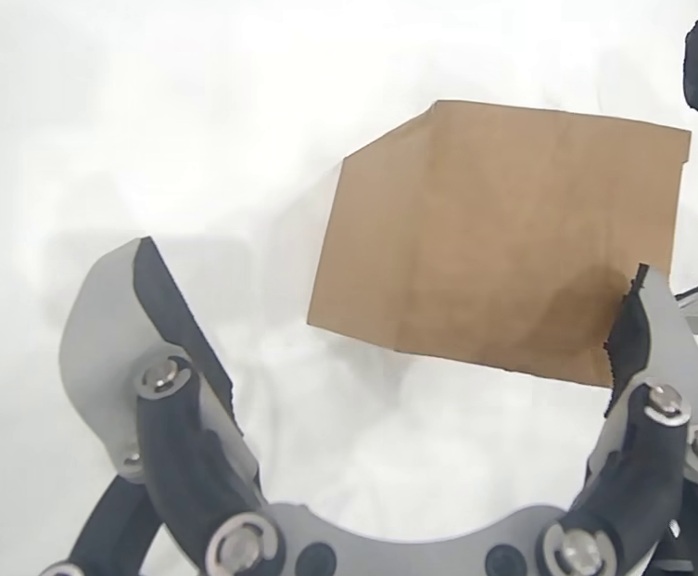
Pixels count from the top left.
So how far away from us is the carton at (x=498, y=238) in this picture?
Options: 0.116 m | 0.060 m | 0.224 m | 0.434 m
0.116 m
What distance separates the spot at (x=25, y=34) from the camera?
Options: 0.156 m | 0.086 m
0.156 m
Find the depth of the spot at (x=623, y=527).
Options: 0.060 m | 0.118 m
0.060 m
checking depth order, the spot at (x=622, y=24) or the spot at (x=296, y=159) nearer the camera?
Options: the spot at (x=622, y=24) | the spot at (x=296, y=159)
the spot at (x=296, y=159)
